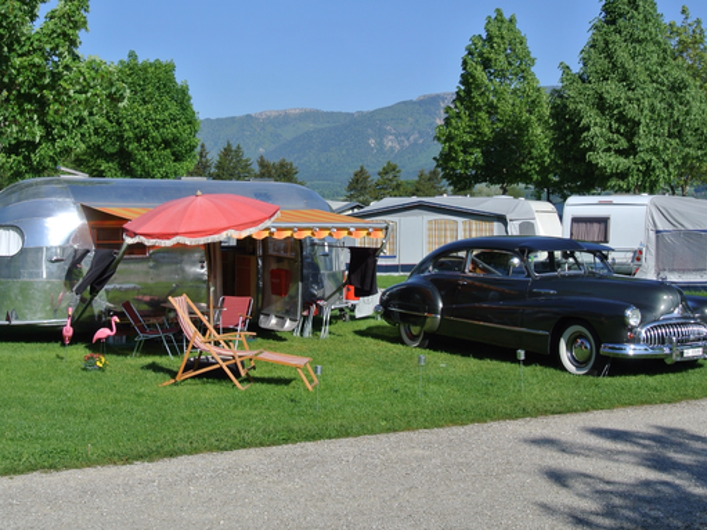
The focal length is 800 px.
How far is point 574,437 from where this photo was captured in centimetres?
711

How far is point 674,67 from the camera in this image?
99.4 ft

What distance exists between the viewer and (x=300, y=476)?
19.6 feet

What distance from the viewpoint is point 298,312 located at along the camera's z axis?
509 inches

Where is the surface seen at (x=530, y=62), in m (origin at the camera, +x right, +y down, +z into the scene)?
(8.49, -9.70, 38.74)

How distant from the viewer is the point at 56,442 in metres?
6.69

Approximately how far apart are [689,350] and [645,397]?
139 cm

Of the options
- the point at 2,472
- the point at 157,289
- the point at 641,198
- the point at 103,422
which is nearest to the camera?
the point at 2,472

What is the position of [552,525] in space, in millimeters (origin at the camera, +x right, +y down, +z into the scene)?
(1234, 1613, 5008)

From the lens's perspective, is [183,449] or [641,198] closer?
[183,449]

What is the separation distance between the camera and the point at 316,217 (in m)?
12.1

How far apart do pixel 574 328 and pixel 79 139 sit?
35.9ft

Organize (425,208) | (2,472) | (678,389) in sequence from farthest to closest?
(425,208)
(678,389)
(2,472)

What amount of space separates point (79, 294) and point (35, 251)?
137 cm

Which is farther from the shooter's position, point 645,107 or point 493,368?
point 645,107

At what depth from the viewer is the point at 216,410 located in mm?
7954

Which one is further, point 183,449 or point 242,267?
point 242,267

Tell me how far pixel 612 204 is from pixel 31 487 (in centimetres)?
1984

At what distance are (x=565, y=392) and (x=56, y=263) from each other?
7466mm

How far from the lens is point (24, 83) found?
49.1 ft

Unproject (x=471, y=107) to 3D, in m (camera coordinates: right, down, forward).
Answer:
(5.47, -7.35, 37.54)

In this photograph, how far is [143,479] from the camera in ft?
19.2

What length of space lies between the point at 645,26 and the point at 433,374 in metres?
24.7
